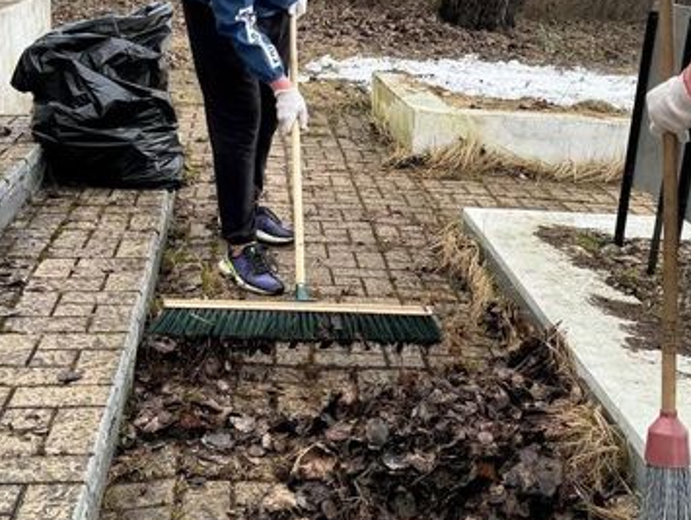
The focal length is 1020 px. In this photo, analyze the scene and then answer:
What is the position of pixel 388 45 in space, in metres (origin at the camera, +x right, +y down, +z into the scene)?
(0.45, -2.25, 10.49)

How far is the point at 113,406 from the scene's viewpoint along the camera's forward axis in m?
2.86

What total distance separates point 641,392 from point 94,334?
167 centimetres

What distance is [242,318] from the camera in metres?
3.61

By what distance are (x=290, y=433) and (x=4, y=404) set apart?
0.84 metres

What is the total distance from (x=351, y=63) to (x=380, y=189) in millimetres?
3786

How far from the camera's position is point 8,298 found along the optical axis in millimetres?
3553

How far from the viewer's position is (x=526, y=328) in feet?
12.2

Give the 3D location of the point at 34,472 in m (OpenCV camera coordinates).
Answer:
(-0.73, 0.49, 2.45)

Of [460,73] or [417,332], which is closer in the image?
[417,332]

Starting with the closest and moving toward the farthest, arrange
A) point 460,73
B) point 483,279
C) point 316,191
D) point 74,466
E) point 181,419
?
point 74,466
point 181,419
point 483,279
point 316,191
point 460,73

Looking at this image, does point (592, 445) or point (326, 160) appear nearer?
point (592, 445)

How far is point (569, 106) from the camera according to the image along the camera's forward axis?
7.30m

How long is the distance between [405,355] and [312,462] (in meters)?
0.88

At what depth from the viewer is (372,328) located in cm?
362

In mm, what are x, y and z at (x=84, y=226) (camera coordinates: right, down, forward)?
(-1116, -146, 4363)

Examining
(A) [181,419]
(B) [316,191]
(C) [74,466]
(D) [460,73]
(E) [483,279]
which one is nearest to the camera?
(C) [74,466]

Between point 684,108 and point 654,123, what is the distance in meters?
0.12

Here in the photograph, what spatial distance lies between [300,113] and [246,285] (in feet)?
2.46

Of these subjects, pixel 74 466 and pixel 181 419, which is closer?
pixel 74 466

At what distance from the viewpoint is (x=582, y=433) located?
291 centimetres

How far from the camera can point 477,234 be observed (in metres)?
4.56

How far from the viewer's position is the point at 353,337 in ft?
11.8
